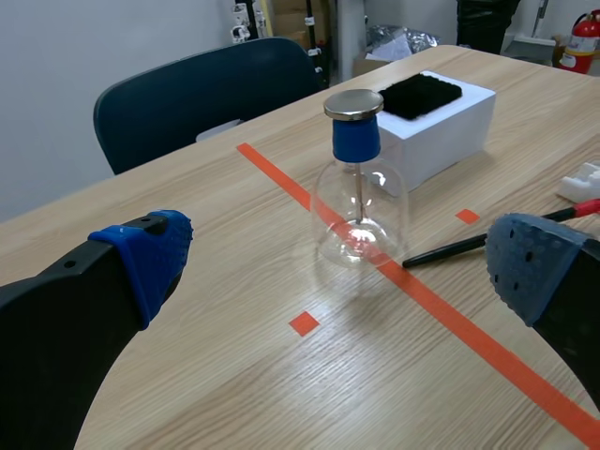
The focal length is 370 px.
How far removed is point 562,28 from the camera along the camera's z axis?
214.2cm

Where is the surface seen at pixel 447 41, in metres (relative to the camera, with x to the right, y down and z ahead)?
(0.919, -1.209, 2.324)

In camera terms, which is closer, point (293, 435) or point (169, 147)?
point (293, 435)

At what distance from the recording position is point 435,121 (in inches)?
15.96

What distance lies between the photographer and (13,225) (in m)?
0.482

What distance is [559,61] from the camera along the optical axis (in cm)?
228.8

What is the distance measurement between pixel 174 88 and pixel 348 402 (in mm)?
613

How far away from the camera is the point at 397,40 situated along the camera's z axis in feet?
6.819

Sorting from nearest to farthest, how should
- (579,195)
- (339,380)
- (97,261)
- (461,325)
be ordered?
(97,261), (339,380), (461,325), (579,195)

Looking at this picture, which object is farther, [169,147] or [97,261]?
[169,147]

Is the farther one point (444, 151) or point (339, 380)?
point (444, 151)

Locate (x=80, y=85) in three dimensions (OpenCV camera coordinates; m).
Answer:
(-0.904, -0.592, 1.479)

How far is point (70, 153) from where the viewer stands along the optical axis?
157.6 cm

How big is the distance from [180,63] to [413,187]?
496 mm

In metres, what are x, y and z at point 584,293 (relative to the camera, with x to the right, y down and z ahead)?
(0.060, 0.013, 0.078)

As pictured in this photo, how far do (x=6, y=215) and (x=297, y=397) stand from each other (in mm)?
1772

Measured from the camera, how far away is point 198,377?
0.980 feet

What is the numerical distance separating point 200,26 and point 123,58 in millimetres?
393

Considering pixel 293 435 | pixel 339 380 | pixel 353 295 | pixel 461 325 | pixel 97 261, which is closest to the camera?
pixel 97 261

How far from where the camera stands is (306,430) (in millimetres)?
260

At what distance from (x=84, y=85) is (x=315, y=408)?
168.2 cm

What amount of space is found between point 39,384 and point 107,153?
633 mm

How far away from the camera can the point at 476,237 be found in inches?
13.97
